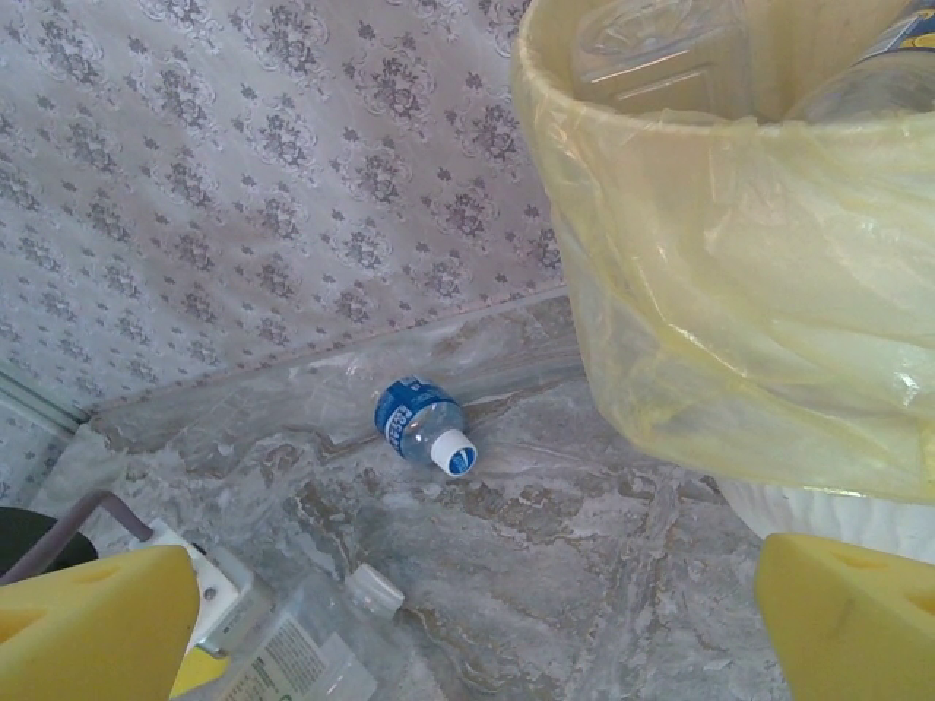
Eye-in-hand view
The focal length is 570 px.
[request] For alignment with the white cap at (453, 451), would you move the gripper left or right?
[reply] left
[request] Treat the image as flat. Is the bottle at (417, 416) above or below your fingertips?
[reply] above
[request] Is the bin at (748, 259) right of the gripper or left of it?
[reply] right
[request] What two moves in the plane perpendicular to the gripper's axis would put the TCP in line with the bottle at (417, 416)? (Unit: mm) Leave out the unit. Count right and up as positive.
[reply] -41, -169
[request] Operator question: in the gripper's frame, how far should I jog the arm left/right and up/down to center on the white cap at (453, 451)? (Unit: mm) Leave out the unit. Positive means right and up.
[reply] -12, -183
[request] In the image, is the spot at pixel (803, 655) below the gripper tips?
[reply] yes
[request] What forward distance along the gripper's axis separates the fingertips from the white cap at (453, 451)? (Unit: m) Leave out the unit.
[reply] 0.291
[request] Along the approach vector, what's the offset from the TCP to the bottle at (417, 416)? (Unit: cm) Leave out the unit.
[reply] 31.9
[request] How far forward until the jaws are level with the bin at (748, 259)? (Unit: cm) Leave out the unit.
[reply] 6.3
